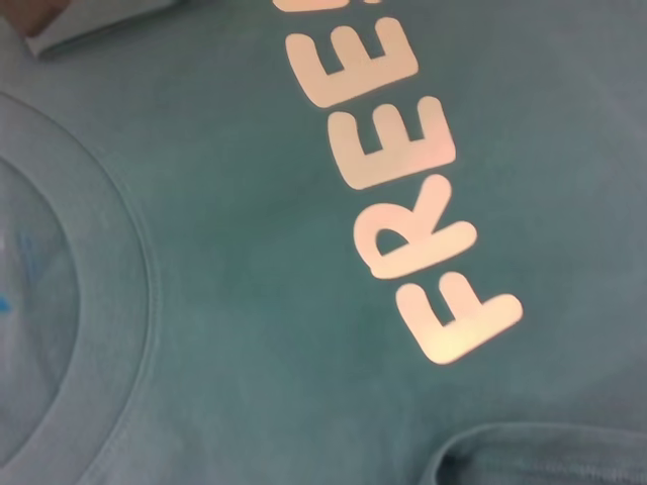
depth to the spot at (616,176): 283 mm
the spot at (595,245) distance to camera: 272 mm
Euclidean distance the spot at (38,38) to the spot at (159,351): 138 mm
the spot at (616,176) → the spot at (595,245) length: 36 mm
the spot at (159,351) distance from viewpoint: 226 mm
